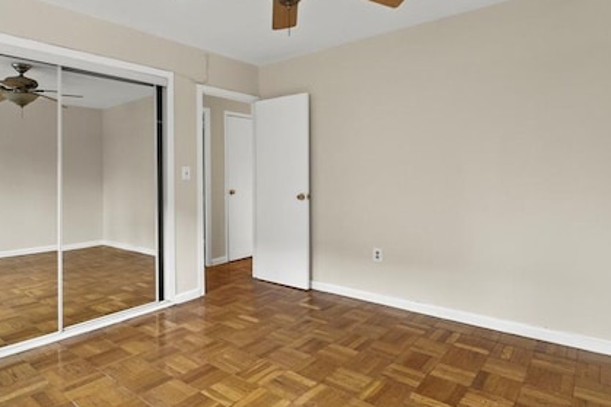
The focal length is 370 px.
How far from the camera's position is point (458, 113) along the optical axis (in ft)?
9.37

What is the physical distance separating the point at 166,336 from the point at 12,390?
89 cm

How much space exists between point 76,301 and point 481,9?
3974mm

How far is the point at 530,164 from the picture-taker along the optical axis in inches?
102

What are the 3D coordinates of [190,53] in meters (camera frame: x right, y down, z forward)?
(-1.09, -1.44, 3.44)

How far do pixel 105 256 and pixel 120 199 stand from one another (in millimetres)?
492

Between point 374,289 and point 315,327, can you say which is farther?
point 374,289

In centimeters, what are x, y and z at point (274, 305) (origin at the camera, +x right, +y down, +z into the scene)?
(-27, 89, 342)

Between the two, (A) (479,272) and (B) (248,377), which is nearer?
(B) (248,377)

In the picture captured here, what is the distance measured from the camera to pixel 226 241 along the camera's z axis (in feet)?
16.6

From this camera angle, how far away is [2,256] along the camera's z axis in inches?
114

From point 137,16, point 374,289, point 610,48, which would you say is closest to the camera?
point 610,48

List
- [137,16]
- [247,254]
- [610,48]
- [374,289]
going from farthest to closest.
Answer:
[247,254] → [374,289] → [137,16] → [610,48]

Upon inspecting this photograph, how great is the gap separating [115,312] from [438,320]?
8.62 feet

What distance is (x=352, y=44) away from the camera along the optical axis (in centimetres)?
340

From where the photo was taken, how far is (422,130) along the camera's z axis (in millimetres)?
3056

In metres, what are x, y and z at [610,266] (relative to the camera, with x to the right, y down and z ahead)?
(1.96, 0.39, 2.36)

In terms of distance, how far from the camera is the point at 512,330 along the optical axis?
2743 mm

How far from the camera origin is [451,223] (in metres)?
2.96

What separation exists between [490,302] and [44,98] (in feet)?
11.9

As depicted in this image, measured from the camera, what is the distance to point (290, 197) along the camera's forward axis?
386 centimetres

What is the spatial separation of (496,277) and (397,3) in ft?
6.79

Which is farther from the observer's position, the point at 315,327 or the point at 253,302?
the point at 253,302
